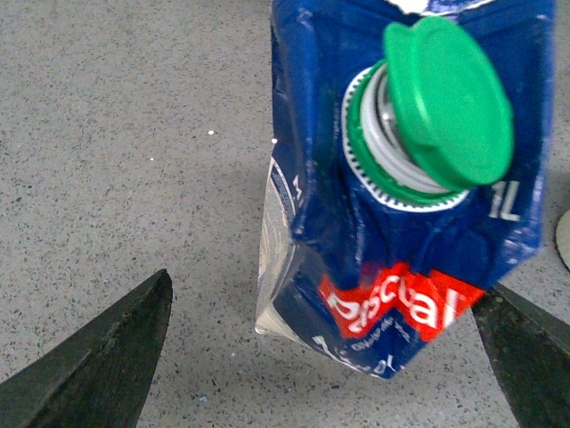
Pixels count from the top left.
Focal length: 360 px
depth check: point column 450, row 267 beyond point column 113, row 37?
Answer: nope
Figure out the depth difference between point column 221, row 242 and the closer point column 85, row 331
(in centimeters) Round it. Reply in plain English.
Answer: Approximately 18 cm.
Kindly provide the distance between point column 220, row 170 and point column 433, row 278. (in centimeters) Round it. Reply in plain English.
Answer: Approximately 22 cm.
If you stretched a string from point column 85, row 331 straight to point column 221, row 242, how long would it be? (in centimeters) Round it. Reply in plain English.
Answer: I get 18 cm.
Which is nearest the camera out of point column 49, row 138 and point column 433, row 278? Reply in plain English.
Answer: That's point column 433, row 278.
